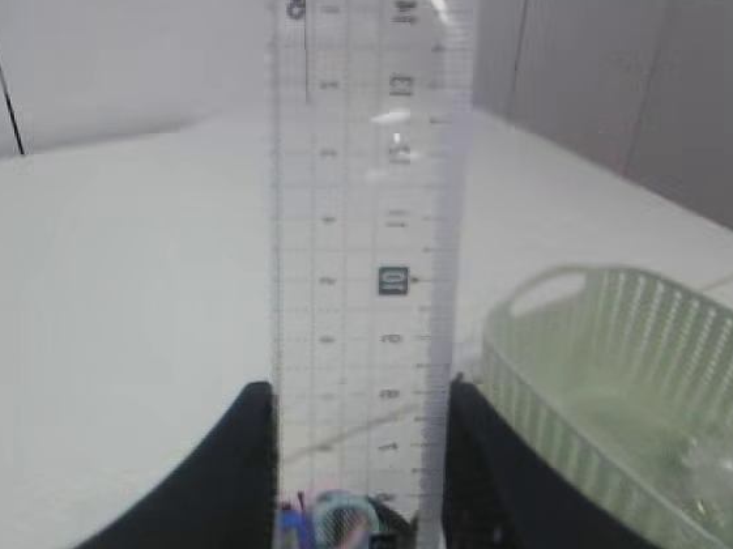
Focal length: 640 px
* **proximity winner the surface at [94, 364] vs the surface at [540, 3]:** the surface at [94, 364]
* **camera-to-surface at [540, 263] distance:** 0.617 metres
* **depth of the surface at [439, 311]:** 0.109 metres
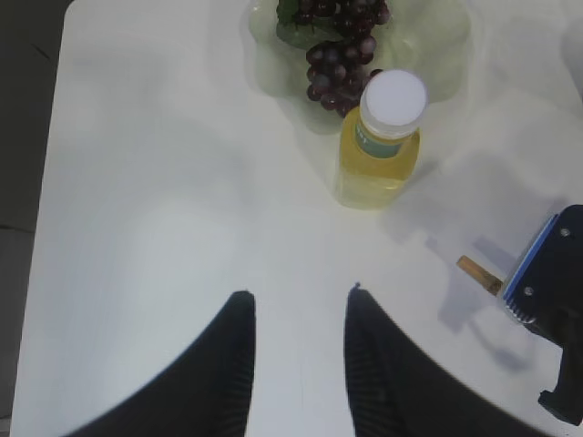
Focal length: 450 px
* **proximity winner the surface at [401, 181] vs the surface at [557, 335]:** the surface at [557, 335]
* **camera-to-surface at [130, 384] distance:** 0.446 metres
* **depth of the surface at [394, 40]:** 0.501 metres
